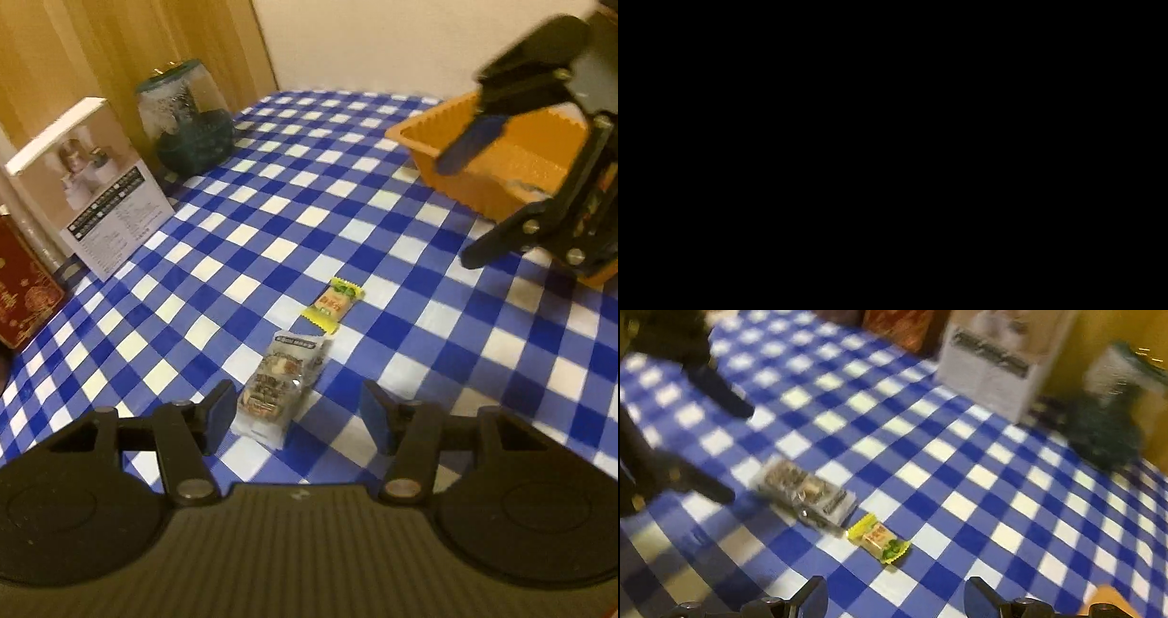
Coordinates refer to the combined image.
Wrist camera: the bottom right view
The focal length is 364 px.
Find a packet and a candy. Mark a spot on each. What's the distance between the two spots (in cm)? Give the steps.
Packet: at (804, 497), depth: about 28.2 cm
Candy: at (880, 542), depth: about 27.7 cm
Gap in the image plane: about 7.0 cm
Depth gap = 28.2 - 27.7 = 0.5 cm
Straight-line distance = sqrt(gap in the image plane^2 + depth gap^2) = sqrt(7.0^2 + 0.5^2) = 7.0 cm
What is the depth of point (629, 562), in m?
0.220
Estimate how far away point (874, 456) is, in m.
0.360
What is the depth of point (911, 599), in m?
0.263
